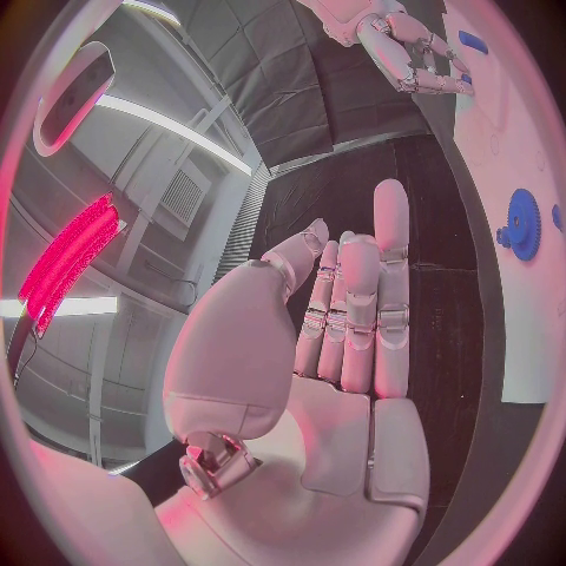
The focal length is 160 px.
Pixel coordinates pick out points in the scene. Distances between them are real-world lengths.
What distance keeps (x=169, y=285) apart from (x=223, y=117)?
6.863ft

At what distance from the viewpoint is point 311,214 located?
938 mm

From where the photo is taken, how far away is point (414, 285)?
57.6 centimetres

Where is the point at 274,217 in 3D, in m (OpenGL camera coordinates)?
(-0.085, 0.387, -1.111)

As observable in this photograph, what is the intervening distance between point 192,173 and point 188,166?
0.300ft

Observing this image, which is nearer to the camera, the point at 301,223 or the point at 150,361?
the point at 301,223

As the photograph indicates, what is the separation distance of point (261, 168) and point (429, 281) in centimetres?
165.3

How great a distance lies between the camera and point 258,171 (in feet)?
5.00

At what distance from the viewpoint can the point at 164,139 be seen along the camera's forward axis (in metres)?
1.03

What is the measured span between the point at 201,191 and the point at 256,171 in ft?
2.36

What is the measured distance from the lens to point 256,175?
4.968ft

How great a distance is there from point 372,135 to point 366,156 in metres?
0.18

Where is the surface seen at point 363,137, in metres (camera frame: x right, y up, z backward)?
(0.556, 0.842, -0.879)

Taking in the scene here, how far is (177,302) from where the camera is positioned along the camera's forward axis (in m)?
1.41

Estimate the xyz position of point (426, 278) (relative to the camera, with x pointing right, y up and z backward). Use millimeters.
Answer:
(624, 20, -549)

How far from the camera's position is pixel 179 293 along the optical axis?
4.900 feet

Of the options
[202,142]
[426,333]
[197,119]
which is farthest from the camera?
[197,119]

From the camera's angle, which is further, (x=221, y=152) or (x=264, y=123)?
(x=221, y=152)

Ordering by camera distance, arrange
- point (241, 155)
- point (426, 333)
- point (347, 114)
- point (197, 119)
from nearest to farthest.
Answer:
point (426, 333) < point (347, 114) < point (197, 119) < point (241, 155)

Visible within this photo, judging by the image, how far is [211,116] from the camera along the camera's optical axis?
59.02 inches

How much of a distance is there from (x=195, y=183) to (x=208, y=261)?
0.83 metres

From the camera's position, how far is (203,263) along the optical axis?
1.54 m
